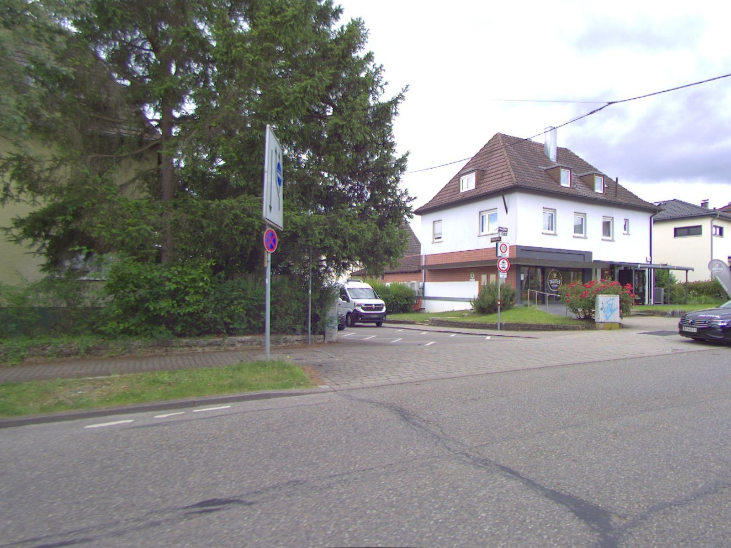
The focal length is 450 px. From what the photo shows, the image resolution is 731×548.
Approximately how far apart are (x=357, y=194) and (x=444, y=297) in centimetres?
1747

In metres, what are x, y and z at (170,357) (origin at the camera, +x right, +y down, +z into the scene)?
(-3.78, 1.55, 8.81)

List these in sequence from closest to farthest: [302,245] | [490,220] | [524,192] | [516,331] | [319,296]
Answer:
[302,245] → [319,296] → [516,331] → [524,192] → [490,220]

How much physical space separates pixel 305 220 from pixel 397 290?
69.6 ft

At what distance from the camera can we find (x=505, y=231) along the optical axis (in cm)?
2541

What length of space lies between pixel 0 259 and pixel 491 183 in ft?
76.4

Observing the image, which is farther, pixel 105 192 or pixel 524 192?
pixel 524 192

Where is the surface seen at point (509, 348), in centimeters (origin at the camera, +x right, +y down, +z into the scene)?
(365, 180, 1125)

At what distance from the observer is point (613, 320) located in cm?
1652

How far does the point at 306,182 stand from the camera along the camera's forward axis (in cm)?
1119

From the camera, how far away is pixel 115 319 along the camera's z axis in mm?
9579

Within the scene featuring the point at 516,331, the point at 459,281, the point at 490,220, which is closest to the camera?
the point at 516,331

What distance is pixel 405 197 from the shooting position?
13.1m

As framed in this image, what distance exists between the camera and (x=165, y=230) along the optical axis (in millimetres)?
9957

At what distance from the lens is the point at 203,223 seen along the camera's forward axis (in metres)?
10.0

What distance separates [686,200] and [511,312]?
30.2 m

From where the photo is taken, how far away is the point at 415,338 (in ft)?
47.9

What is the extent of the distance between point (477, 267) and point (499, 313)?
7.25 m

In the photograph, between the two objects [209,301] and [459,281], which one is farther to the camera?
[459,281]

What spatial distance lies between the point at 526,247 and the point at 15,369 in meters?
23.4

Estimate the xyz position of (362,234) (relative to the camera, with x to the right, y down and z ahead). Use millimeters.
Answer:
(-63, -926, 10956)

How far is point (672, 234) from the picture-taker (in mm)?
35936

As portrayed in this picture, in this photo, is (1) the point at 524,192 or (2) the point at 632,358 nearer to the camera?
(2) the point at 632,358
